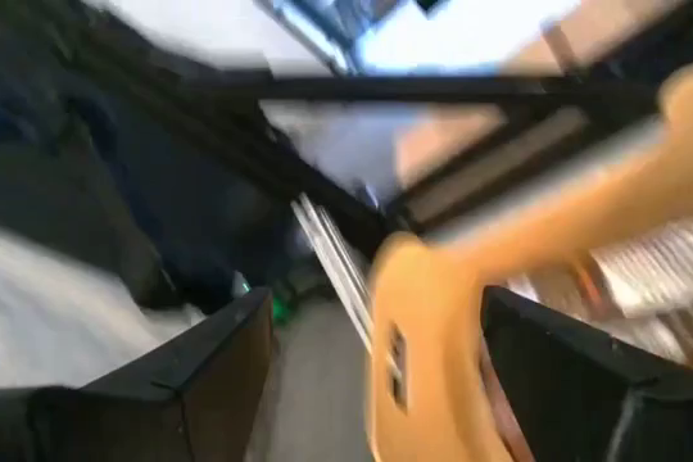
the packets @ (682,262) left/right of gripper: Right
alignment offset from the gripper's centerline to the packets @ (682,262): 0.160 m to the right / 0.032 m down
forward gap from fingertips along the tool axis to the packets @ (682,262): 0.094 m
